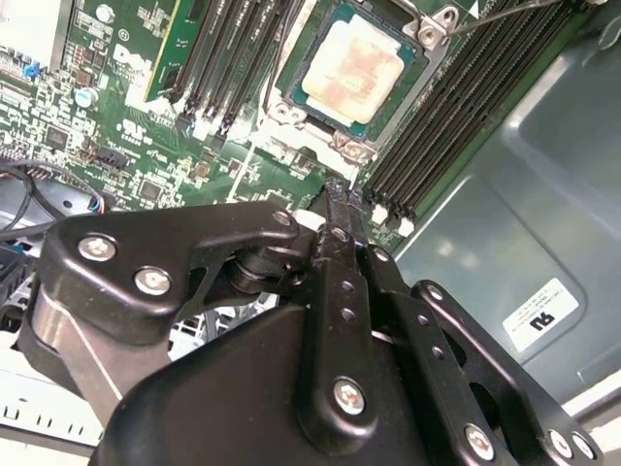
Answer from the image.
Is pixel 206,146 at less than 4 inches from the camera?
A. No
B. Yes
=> A. No
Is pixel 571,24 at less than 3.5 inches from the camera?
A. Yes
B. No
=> B. No
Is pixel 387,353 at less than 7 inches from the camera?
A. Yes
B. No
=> A. Yes
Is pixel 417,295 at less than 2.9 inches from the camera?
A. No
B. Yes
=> A. No
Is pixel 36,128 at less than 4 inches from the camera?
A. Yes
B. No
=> B. No
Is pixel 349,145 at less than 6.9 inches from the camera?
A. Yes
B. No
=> B. No
